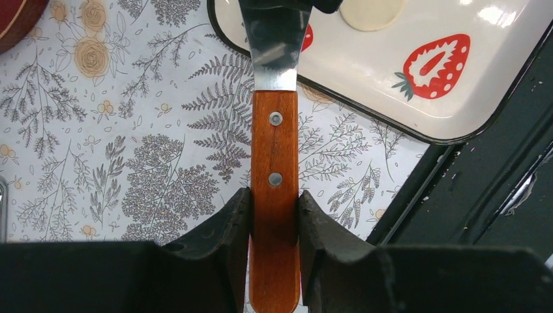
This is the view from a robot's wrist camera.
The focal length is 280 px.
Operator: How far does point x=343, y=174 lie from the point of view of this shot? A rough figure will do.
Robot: 27 cm
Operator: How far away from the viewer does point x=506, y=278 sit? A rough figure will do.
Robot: 3 cm
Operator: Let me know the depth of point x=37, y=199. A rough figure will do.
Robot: 32 cm
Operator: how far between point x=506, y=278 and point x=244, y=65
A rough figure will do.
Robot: 26 cm
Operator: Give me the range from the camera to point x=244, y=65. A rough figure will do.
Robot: 27 cm
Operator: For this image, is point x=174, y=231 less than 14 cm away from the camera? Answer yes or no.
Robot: no
